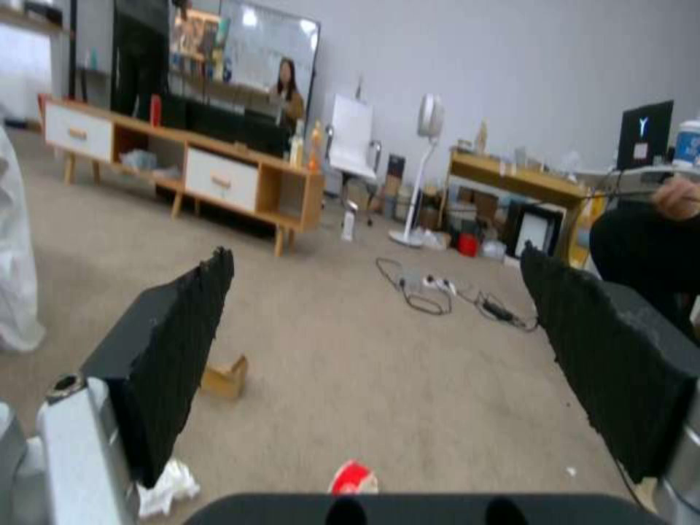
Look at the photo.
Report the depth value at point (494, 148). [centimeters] 449.0 centimeters.
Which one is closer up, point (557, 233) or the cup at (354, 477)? The cup at (354, 477).
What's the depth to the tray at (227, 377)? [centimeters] 87.3 centimeters.
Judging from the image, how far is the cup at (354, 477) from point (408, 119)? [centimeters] 438.9 centimeters.
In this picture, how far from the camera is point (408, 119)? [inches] 184.3 inches.
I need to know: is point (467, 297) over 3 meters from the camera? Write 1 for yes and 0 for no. 0
